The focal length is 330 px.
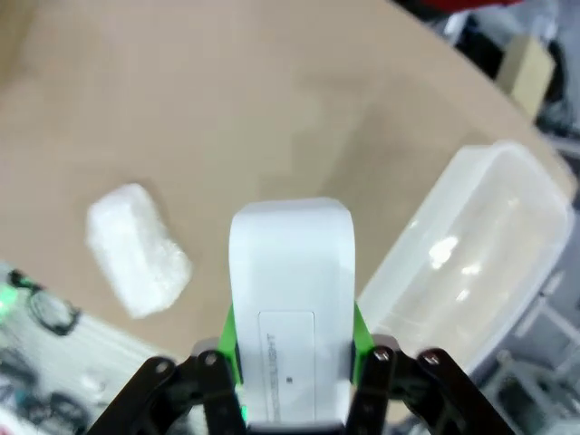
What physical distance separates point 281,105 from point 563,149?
899mm

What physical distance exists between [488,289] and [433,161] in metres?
0.227

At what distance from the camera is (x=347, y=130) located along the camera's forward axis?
15.22 inches

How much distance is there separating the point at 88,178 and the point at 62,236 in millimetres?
105

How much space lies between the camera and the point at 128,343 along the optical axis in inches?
24.70

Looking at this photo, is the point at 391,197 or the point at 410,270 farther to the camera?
the point at 391,197

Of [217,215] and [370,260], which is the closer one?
[217,215]

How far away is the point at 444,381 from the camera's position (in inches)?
3.45

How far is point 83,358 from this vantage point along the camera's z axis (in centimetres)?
63.8

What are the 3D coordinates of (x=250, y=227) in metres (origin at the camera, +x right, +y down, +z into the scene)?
(-0.013, 0.001, 0.108)

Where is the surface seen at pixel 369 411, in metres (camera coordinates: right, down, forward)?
(0.022, 0.051, 0.079)

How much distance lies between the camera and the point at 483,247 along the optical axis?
45.7 cm

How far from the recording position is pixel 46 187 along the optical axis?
37.6cm

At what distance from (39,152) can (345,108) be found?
41.8cm

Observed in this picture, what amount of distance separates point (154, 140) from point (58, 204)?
0.178 metres

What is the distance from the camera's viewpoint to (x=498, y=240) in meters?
0.454

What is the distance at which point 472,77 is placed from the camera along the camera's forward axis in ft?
1.215

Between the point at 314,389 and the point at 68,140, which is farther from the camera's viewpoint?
the point at 68,140

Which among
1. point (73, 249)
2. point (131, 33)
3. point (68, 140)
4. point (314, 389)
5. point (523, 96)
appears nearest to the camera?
point (314, 389)

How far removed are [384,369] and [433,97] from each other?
38.4 cm

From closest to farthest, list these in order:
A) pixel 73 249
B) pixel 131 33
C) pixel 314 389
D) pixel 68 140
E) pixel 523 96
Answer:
1. pixel 314 389
2. pixel 131 33
3. pixel 68 140
4. pixel 73 249
5. pixel 523 96

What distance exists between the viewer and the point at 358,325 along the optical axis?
123 mm

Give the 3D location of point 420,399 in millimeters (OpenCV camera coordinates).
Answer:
(44, 59, 96)
